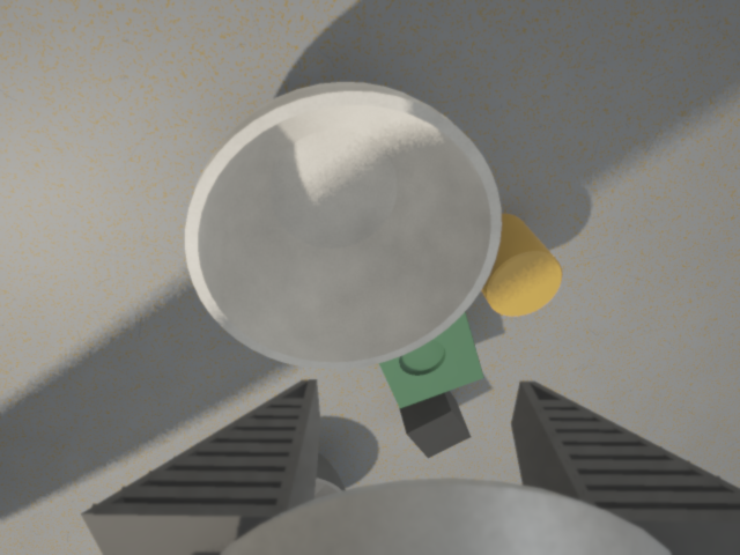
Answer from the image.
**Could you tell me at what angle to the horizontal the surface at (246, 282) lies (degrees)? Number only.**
69

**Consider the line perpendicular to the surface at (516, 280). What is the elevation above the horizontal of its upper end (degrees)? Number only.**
90

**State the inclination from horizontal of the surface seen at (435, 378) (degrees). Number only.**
1

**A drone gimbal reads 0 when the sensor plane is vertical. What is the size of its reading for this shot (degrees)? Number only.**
55

